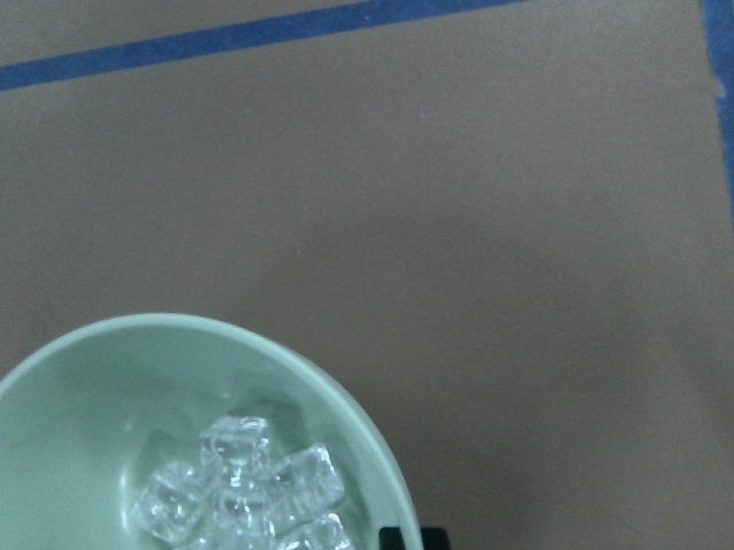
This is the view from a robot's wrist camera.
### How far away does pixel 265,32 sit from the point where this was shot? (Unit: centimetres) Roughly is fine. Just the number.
20

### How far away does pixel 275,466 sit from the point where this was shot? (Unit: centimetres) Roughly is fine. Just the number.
18

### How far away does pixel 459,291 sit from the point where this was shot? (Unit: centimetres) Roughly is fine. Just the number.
18

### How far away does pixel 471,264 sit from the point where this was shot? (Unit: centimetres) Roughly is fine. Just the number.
18

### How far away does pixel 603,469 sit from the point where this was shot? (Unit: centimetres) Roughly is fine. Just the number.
17

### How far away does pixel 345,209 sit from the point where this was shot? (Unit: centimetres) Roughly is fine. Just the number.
19

